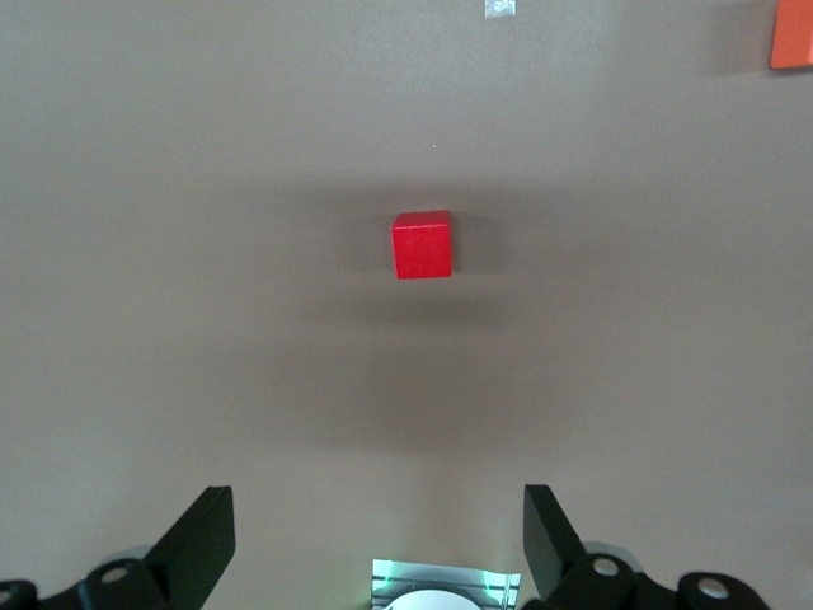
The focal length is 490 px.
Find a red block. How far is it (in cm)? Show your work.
Location: (421, 245)
Opposite edges: (420, 211), (424, 278)
Apparent size = sqrt((424 - 420)**2 + (278 - 211)**2) = 67 px
Actual size ~ 6.3 cm
Distance from the camera = focal length * actual size / apparent size = 490 * 6.3 / 67 = 46.1 cm
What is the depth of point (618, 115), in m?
0.416
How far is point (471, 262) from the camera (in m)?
0.478
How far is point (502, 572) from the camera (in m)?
0.644
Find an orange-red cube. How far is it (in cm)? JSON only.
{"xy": [793, 33], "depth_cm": 36.6}
